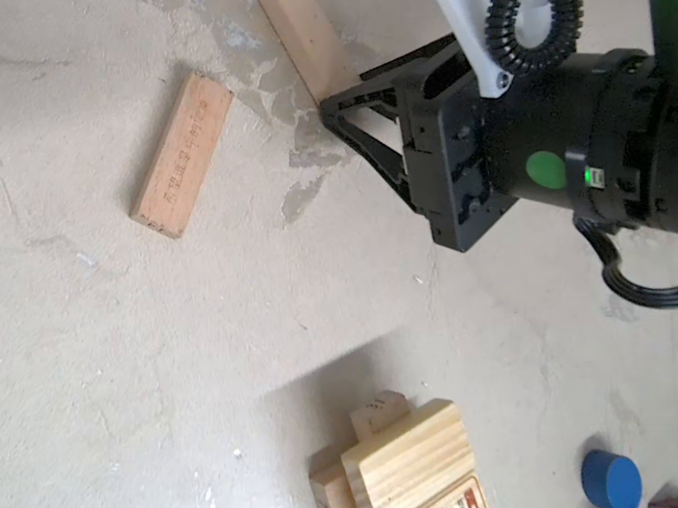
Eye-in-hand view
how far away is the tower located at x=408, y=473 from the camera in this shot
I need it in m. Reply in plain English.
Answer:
0.29 metres.
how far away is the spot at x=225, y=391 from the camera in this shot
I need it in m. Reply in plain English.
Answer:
Maybe 0.29 metres.
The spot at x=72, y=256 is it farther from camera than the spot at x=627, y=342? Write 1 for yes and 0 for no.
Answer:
0
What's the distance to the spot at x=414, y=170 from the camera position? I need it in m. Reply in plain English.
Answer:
That's 0.25 metres.
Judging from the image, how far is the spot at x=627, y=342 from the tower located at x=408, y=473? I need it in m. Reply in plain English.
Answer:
Approximately 0.23 metres.
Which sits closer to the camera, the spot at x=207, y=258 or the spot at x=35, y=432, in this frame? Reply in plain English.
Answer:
That would be the spot at x=35, y=432.
